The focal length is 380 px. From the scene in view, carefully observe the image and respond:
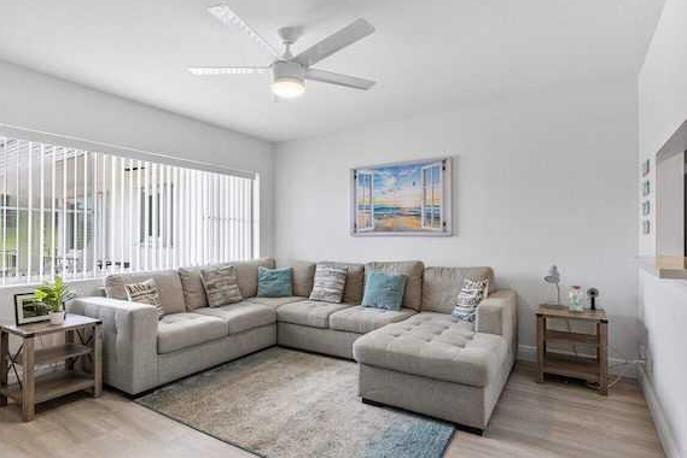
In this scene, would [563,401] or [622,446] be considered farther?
[563,401]

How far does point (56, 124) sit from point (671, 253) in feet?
15.7

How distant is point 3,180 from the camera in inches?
120

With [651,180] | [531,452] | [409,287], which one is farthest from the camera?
[409,287]

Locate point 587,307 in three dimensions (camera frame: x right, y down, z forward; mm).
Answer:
(2170, 707, 3463)

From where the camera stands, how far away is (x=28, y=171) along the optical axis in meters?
3.19

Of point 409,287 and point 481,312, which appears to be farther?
point 409,287

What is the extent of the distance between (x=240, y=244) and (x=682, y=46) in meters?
4.66

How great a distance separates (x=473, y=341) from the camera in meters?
2.78

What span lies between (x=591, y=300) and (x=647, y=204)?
3.11 feet

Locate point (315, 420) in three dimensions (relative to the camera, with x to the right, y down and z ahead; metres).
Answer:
(-0.19, 1.28, 2.55)

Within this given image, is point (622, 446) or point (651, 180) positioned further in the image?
point (651, 180)

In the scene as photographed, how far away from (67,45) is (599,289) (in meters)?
4.74

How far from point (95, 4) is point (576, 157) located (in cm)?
393

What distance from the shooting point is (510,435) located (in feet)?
7.79

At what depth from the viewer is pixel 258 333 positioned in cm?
398

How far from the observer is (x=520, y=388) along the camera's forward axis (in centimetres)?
311

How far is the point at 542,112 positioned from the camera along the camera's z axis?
3.80 m

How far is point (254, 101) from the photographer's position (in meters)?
3.88

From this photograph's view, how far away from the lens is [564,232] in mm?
3688

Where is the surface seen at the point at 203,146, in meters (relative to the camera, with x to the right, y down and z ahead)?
(-1.69, -0.99, 4.62)

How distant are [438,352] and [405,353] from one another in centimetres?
22

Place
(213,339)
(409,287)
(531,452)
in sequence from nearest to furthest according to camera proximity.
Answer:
1. (531,452)
2. (213,339)
3. (409,287)
